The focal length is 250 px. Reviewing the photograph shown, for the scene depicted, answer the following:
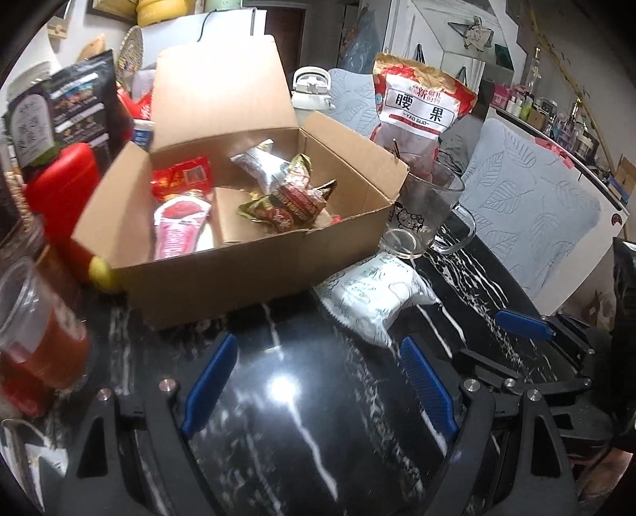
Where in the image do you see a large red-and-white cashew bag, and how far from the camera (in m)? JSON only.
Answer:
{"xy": [417, 111], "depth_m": 0.296}

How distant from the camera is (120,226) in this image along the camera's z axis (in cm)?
15.1

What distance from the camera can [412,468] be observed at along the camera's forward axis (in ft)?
0.432

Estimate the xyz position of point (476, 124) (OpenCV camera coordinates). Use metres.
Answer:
(1.329, -1.211, 1.459)

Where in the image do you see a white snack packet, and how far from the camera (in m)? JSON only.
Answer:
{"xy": [370, 298], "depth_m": 0.191}

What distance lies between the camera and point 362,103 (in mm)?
656

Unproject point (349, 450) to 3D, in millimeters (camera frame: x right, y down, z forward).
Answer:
(24, 135, 144)

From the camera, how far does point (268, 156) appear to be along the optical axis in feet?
0.918

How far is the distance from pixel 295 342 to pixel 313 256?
7.5cm

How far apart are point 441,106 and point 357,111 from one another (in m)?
0.479

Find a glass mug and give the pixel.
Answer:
[425,210]

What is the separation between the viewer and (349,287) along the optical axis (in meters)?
0.203

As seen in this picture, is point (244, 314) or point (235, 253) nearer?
point (235, 253)

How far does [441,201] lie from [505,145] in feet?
1.875

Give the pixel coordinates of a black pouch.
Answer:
[79,107]

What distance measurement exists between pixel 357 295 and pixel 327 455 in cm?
13.0

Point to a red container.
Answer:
(63, 199)

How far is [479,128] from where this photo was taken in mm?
1456

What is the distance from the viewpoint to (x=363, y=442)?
14.9 cm

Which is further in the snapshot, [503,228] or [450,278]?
[503,228]

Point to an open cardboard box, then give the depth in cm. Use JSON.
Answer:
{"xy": [222, 274], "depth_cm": 16.8}

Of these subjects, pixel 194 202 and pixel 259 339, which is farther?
pixel 194 202

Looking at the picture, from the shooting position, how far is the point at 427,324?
8.95 inches
